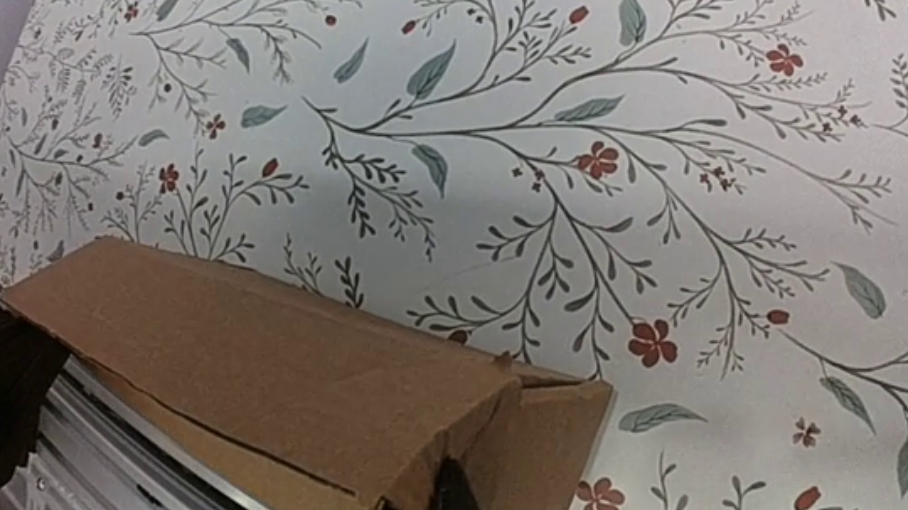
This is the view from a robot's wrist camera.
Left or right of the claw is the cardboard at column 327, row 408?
left

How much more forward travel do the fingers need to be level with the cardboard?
about 17 millimetres

